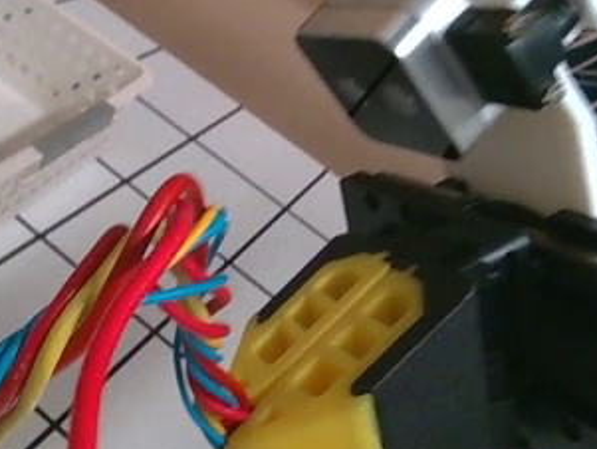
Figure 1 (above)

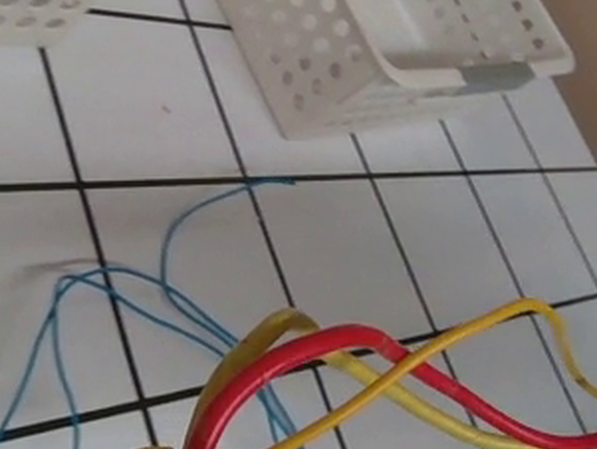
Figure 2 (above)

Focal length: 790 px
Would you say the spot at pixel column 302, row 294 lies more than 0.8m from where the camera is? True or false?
False
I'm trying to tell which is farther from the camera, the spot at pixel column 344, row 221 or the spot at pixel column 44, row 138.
spot at pixel column 344, row 221
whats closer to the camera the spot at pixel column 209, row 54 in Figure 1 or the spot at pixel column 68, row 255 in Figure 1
spot at pixel column 68, row 255 in Figure 1
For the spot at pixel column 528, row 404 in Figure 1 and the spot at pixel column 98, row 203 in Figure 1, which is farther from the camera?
spot at pixel column 98, row 203 in Figure 1
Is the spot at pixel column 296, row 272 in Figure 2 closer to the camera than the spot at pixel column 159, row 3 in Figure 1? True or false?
True
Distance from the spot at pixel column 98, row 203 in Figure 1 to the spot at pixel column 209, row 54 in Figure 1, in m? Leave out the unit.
0.302
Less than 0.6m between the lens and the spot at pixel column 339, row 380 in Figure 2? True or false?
True
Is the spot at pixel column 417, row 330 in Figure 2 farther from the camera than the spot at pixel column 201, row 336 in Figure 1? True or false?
True
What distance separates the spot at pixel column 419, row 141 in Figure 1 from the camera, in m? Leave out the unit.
0.202
